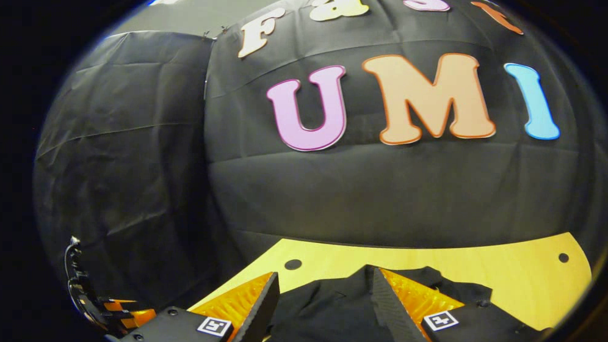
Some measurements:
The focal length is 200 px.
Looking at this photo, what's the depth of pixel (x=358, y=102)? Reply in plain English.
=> Looks like 56.5 centimeters.
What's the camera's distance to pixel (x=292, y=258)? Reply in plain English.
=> Maybe 58.4 centimeters.
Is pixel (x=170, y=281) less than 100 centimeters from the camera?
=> Yes
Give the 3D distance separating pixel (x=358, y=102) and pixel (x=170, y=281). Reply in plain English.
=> The distance is about 106.4 centimeters.
